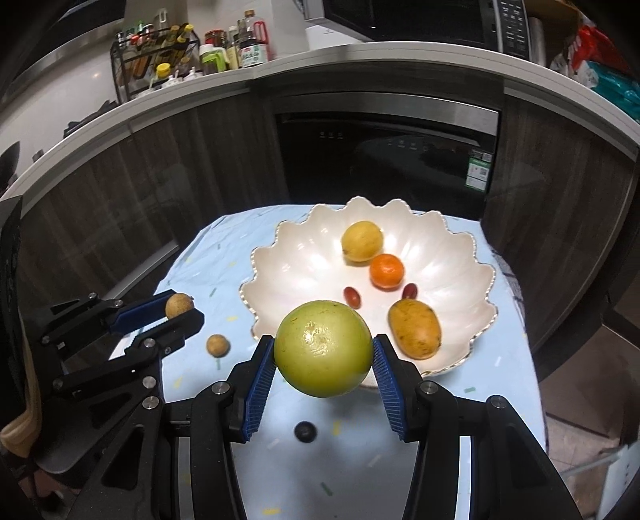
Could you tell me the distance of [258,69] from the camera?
0.471 meters

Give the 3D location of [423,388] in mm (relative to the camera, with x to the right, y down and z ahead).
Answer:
(34, 38, 73)

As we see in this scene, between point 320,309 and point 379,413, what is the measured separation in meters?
0.164

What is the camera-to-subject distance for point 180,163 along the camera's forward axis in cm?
48.7

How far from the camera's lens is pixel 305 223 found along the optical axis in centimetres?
34.4

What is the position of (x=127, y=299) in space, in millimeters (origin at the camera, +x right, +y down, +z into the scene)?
(-513, 58, 491)

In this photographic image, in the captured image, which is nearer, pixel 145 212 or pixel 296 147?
pixel 145 212

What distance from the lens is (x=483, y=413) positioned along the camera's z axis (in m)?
0.063

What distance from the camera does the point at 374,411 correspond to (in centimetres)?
20.9

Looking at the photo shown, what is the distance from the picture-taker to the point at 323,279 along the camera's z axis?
1.091 ft

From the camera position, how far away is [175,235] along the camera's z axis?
56.2 cm

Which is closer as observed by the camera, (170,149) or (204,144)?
(170,149)

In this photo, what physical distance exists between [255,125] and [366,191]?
1.269 ft

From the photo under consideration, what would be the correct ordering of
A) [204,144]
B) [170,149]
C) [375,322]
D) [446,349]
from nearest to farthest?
[446,349] < [375,322] < [170,149] < [204,144]

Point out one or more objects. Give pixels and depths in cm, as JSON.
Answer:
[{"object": "round green fruit", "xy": [323, 354], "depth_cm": 9.3}, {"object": "cabinet fronts", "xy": [168, 175], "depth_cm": 47.5}, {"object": "white scalloped bowl", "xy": [279, 256], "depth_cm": 31.8}]

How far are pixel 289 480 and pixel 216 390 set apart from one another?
0.170 metres

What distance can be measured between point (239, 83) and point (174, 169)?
30.1 cm

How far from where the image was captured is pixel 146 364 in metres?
0.093
